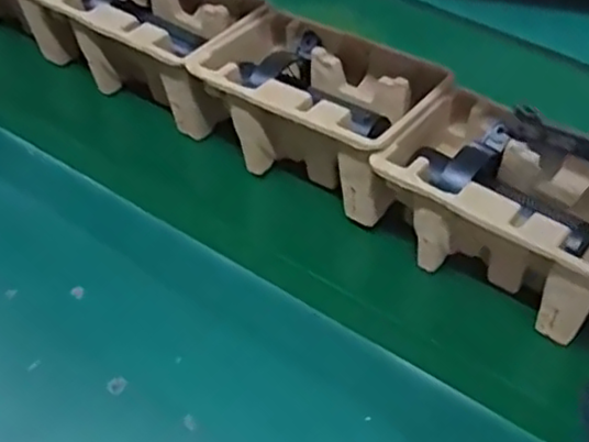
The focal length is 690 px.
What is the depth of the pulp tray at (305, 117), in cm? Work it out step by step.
Opposite edges: (192, 68), (451, 81)
Physical size ≈ 26.1 cm
Size in the image = sqrt((451 - 192)^2 + (81 - 68)^2) = 259 px
Depth = focal length * physical size / size in the image = 690 * 26.1 / 259 = 69.5 cm
